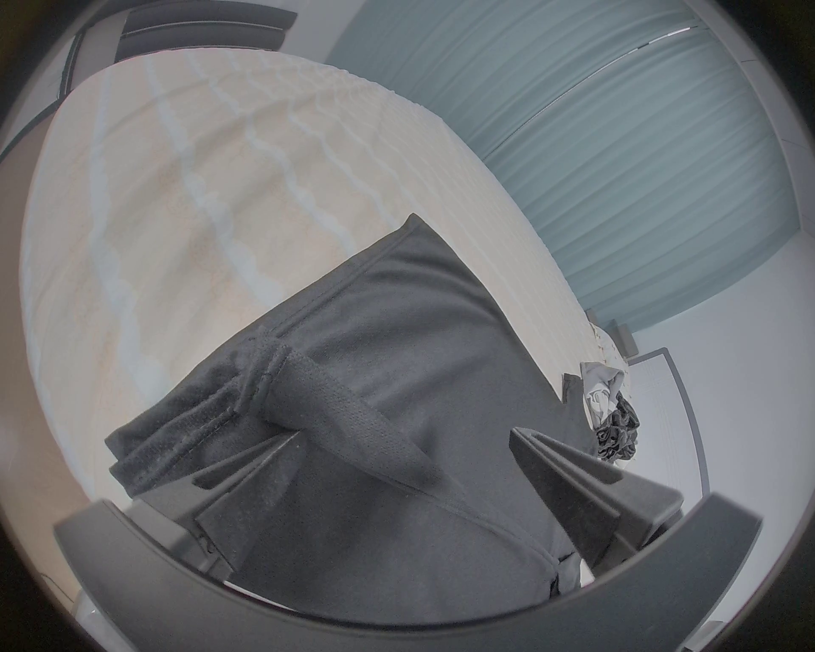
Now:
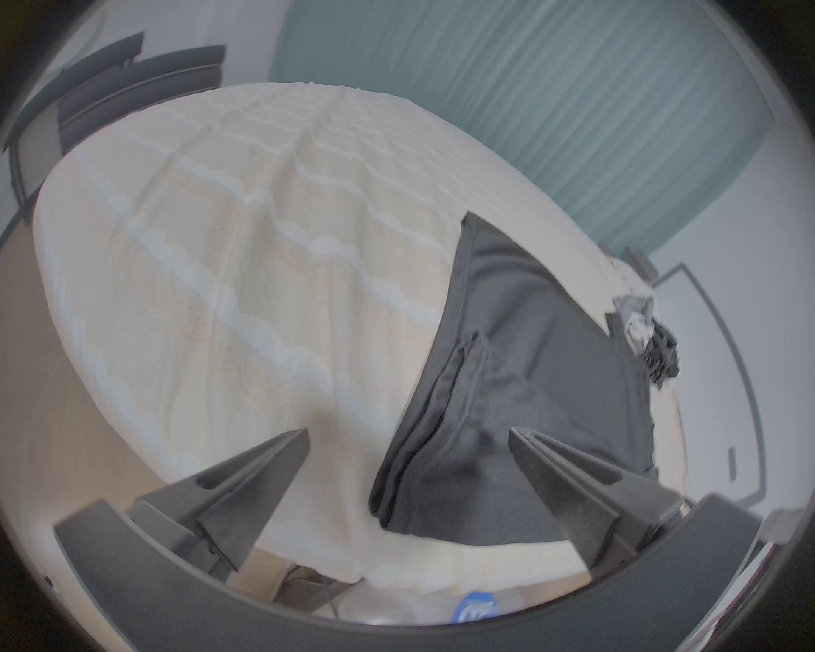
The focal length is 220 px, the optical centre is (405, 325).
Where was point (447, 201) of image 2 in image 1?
[401, 202]
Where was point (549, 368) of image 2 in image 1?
[441, 415]
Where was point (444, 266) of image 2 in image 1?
[337, 255]
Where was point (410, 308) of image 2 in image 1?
[254, 281]
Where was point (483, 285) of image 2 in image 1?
[381, 290]
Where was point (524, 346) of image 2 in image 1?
[407, 376]
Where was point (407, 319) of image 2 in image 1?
[242, 291]
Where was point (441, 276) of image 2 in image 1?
[324, 263]
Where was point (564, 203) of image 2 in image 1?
[562, 261]
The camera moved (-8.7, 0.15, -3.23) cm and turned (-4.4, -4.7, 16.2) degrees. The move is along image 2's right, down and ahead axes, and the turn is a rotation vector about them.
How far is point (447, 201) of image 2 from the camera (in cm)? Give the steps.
In image 1: (401, 202)
Lens distortion: too large to triangulate
Depth ≈ 26.9 cm
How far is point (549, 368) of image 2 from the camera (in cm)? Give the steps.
In image 1: (441, 415)
Lens distortion: too large to triangulate
Depth ≈ 19.3 cm
